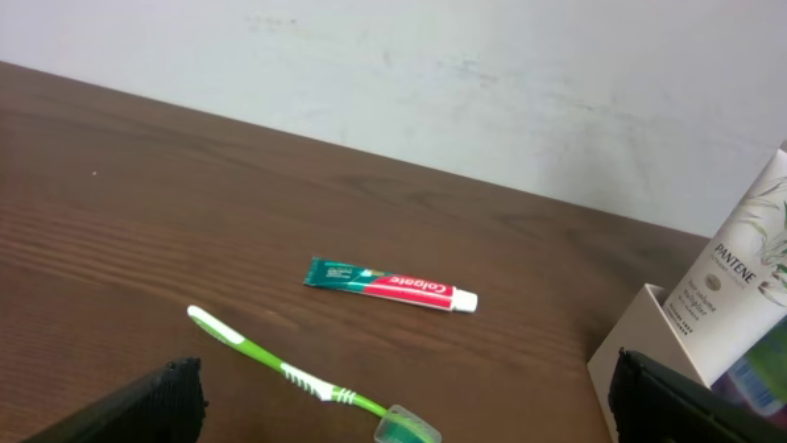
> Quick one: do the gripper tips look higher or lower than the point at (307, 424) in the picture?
Higher.
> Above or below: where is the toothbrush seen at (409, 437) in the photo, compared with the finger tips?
Below.
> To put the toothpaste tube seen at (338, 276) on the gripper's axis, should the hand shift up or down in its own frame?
Down.
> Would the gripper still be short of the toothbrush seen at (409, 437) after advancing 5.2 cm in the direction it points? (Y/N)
Y
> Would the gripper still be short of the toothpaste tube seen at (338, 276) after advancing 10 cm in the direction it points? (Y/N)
Y
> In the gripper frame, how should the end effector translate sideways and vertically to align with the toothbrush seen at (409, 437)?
Right: 0.7 cm, down: 15.1 cm.
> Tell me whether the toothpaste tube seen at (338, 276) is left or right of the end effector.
Left.
